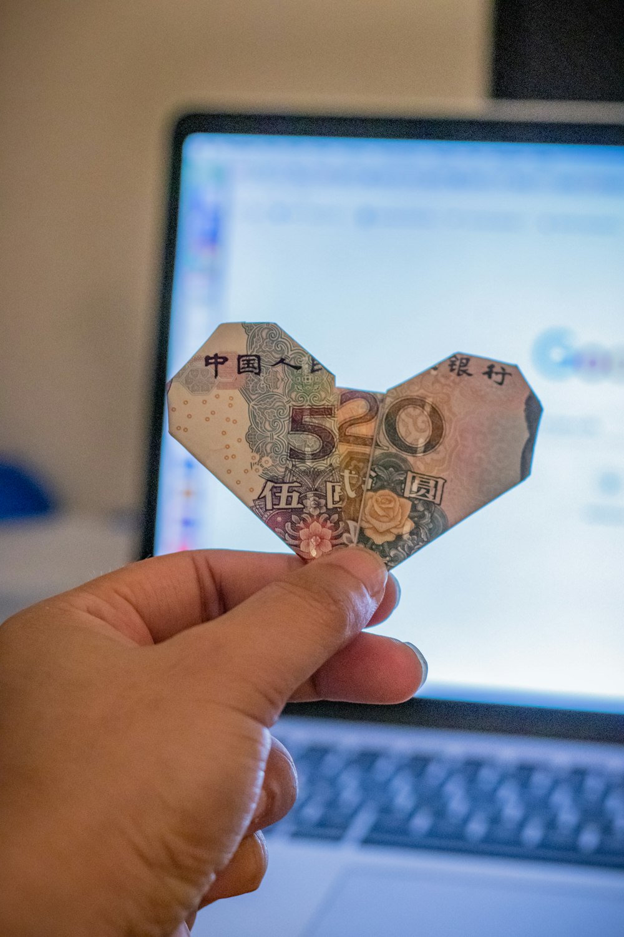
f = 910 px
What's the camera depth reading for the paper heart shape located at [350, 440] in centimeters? 21.7
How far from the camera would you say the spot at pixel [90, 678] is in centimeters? 16.6
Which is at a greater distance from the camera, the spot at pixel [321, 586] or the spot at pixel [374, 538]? spot at pixel [374, 538]
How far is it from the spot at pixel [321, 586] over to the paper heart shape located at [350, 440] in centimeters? 4.7
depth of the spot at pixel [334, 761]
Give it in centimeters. 26.4
